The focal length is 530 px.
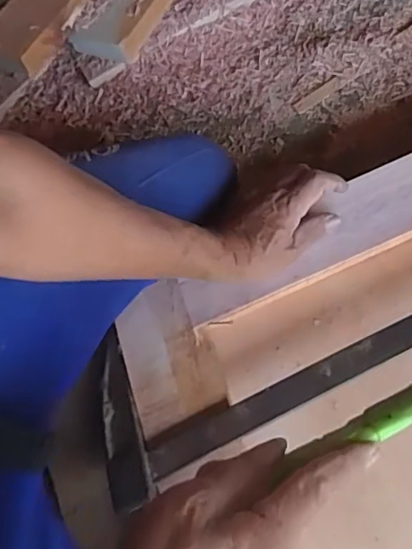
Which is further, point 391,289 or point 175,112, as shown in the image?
point 175,112

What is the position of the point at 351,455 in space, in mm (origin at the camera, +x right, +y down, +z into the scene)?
(87, 100, 327)

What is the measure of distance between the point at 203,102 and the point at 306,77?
0.473ft

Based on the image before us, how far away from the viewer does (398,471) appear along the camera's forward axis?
0.494m

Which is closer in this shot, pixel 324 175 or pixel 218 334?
pixel 324 175

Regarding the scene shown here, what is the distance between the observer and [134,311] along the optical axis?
565 mm

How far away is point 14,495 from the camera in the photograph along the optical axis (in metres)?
0.417

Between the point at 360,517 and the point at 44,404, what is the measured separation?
27.7cm

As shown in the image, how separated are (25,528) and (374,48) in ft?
2.012

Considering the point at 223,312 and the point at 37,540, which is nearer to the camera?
the point at 37,540

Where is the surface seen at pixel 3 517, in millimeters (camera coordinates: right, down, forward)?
(-121, 144, 413)

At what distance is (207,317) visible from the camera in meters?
0.545

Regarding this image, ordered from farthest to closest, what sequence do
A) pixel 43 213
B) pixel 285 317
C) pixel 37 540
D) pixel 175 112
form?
pixel 175 112 → pixel 285 317 → pixel 37 540 → pixel 43 213

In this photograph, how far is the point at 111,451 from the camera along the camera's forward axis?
1.759ft

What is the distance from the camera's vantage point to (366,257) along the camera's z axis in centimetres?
54.0

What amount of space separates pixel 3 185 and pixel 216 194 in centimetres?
22.9

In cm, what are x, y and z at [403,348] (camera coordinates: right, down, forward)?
(17.7, 6.2, 47.4)

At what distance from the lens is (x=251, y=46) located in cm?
71.8

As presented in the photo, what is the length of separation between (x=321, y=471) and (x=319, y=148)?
0.430m

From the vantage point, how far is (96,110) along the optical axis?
736 millimetres

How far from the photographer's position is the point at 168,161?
53.4cm

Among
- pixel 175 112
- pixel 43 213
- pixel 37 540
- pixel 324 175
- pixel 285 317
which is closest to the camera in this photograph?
pixel 43 213

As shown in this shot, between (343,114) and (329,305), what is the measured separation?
26.5cm
